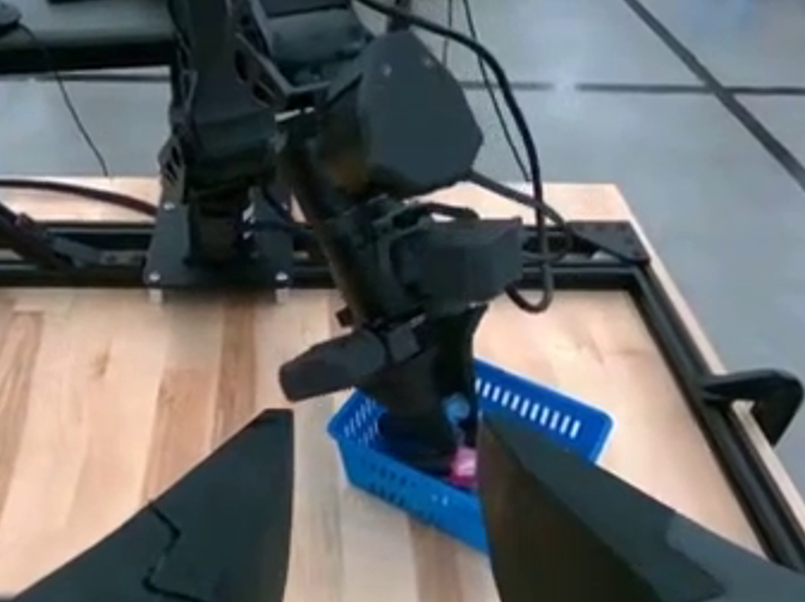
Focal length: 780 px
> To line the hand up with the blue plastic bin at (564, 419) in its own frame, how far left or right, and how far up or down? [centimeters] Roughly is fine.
15 cm right and 19 cm down
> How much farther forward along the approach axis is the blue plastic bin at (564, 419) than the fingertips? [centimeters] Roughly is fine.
36 cm
